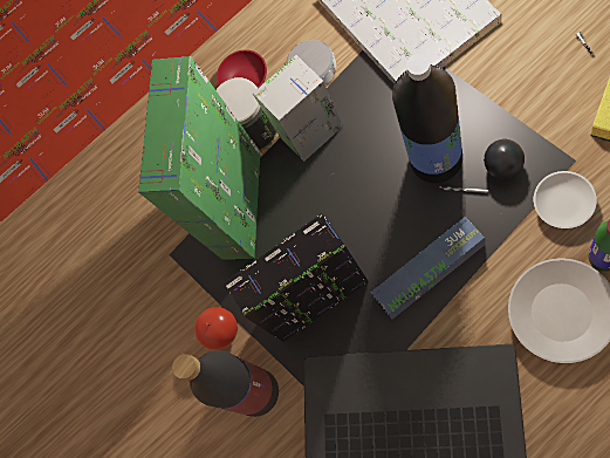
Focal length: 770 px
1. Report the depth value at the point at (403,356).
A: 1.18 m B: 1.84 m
A
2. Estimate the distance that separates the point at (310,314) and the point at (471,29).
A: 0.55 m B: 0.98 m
A
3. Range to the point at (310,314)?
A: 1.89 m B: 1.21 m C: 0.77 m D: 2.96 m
B
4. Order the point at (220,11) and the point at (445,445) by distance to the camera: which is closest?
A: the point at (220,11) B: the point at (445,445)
B
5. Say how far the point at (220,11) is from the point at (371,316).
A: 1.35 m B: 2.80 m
A
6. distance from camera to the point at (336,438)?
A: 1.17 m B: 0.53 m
A
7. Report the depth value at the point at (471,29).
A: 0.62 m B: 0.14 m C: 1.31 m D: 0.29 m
C
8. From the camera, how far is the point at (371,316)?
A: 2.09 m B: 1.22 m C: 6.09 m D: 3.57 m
B
